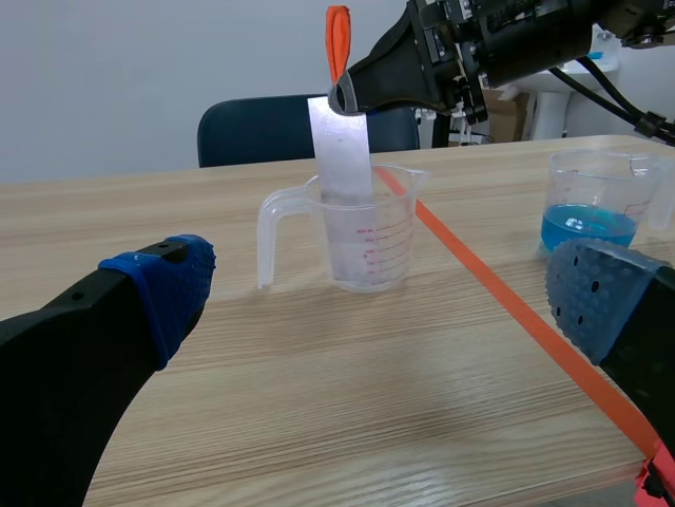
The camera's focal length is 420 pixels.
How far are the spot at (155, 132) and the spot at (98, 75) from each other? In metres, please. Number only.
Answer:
0.214
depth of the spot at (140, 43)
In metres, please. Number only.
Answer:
1.210
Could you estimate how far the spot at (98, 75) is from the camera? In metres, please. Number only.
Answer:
1.195
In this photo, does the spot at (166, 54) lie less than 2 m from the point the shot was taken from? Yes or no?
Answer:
Yes
